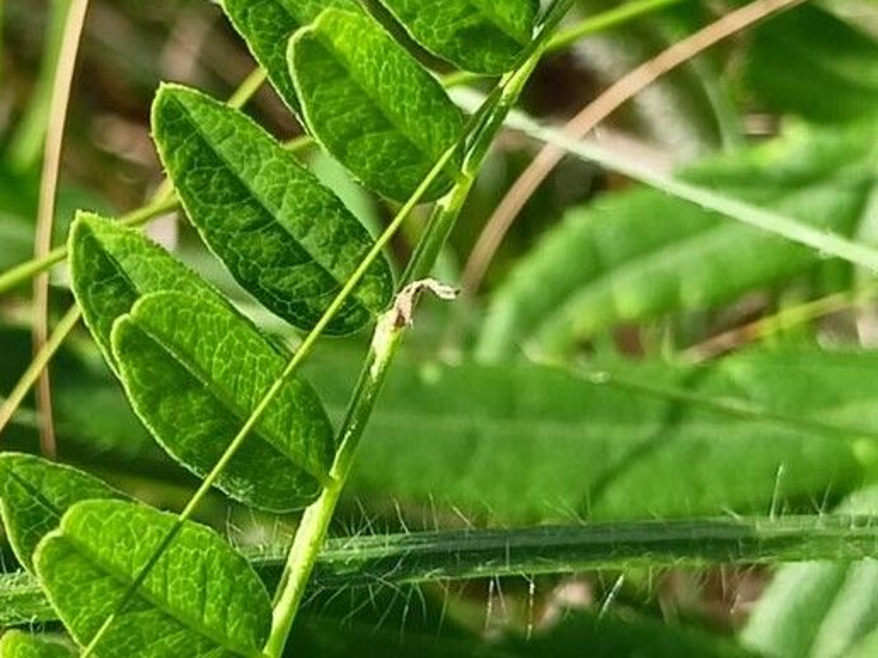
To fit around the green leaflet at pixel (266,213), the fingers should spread 0.6 centimeters.
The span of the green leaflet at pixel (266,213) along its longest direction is 1.5 centimeters.
